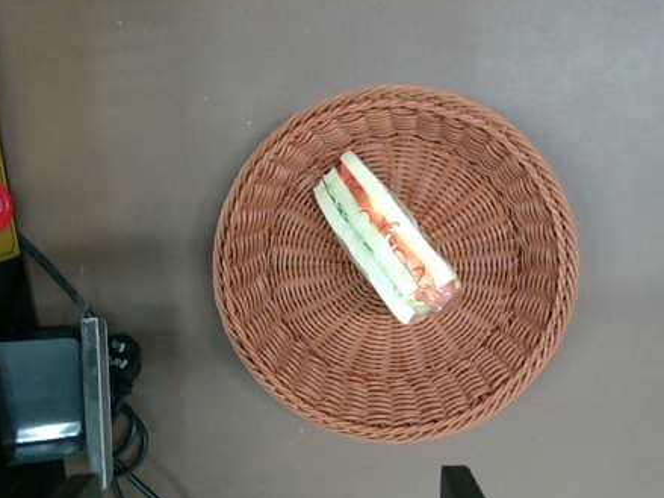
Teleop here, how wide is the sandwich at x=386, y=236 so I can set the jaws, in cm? 5.4 centimetres.
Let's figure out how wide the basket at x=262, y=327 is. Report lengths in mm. 293 millimetres.
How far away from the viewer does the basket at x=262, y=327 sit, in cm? 49.9 centimetres.
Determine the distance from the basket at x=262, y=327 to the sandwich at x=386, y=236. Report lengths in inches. 5.5 inches.
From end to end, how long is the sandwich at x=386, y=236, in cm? 14.3 centimetres.
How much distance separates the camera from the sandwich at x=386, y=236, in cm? 43.9 centimetres.
